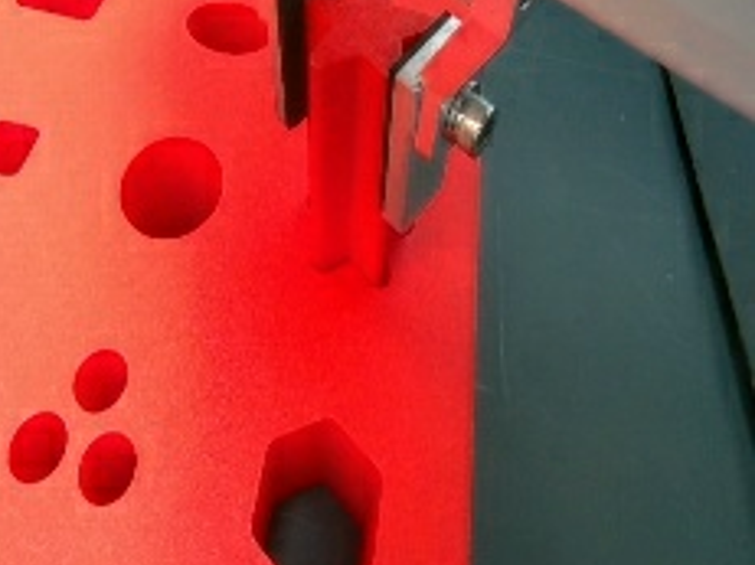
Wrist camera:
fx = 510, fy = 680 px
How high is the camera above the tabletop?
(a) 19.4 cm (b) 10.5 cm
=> a
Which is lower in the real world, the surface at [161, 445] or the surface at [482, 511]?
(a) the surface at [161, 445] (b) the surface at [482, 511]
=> b
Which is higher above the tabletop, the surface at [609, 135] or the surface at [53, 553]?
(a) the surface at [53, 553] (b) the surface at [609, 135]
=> a
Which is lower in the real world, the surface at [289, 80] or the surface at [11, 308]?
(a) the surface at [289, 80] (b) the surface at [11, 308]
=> b
